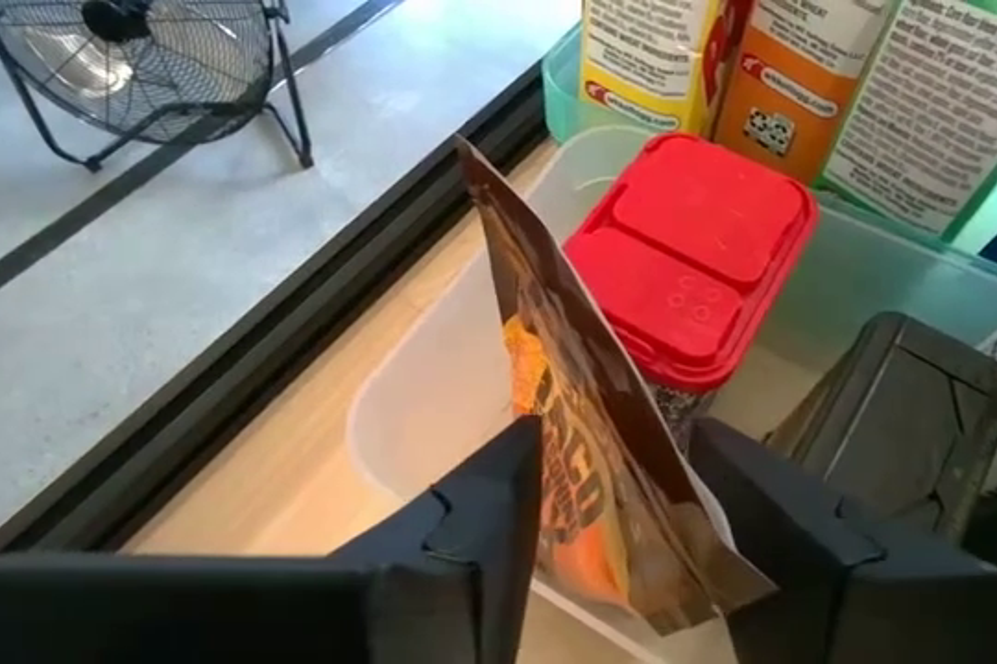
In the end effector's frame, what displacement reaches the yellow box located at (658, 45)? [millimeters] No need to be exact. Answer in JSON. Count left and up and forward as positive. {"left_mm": -18, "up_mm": 76, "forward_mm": 91}
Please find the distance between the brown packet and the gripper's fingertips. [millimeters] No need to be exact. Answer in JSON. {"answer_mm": 23}
